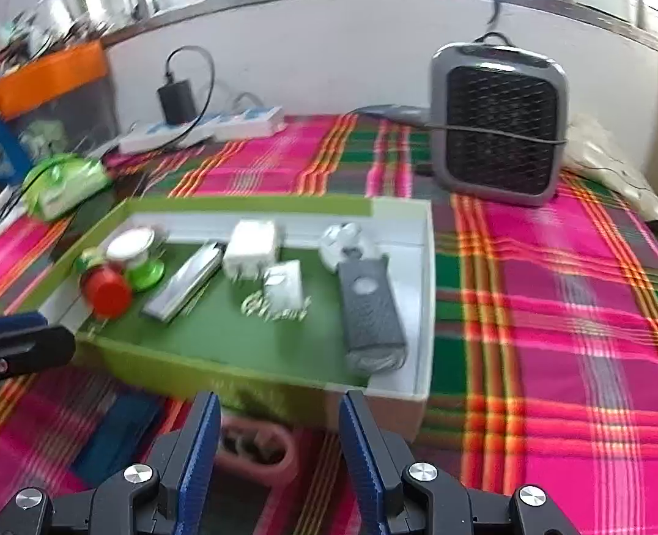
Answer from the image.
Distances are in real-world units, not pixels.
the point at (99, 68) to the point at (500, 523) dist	79 centimetres
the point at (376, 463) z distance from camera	8 centimetres
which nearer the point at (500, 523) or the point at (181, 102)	The point at (500, 523)
